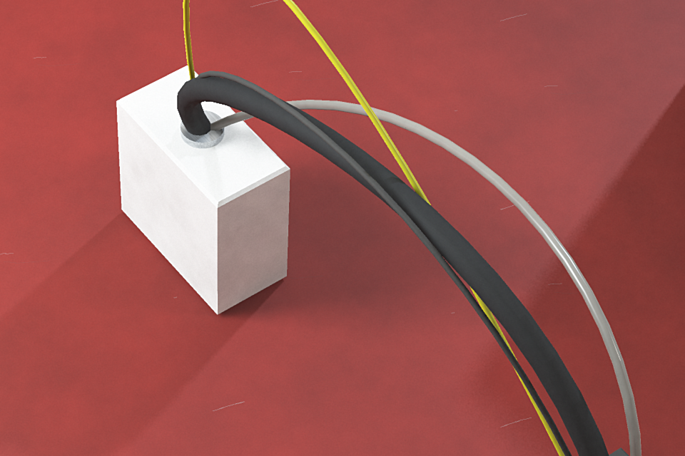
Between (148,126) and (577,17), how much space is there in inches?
13.74

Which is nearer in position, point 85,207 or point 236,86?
point 236,86

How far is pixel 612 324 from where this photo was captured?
143.4 centimetres

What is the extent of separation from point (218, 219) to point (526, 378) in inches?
11.04

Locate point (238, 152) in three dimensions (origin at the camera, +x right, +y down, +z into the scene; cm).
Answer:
(-5.9, -4.3, 137.7)

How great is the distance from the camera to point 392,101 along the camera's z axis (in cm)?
154.4

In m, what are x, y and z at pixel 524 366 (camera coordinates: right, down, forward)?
(0.106, 0.080, 1.411)

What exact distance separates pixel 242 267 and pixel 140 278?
0.233 feet

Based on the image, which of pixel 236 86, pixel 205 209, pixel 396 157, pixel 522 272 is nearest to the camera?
pixel 396 157

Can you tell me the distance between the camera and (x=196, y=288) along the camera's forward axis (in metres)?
1.43

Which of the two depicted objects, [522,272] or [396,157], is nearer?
[396,157]

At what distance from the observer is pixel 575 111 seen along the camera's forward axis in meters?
1.54

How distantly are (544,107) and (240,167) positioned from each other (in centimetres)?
25.9

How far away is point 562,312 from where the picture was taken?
4.719 feet

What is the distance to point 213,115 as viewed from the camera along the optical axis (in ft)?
4.55

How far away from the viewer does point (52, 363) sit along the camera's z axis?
140.0 centimetres

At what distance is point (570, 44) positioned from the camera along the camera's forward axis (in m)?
1.58

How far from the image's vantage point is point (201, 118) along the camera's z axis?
136.9 centimetres

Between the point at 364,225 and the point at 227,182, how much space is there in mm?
140

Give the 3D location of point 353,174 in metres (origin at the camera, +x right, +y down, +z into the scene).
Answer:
(0.005, -0.026, 1.170)

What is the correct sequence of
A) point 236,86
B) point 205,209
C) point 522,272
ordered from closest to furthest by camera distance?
point 236,86 < point 205,209 < point 522,272

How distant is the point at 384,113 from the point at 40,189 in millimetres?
293

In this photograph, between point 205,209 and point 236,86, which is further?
point 205,209
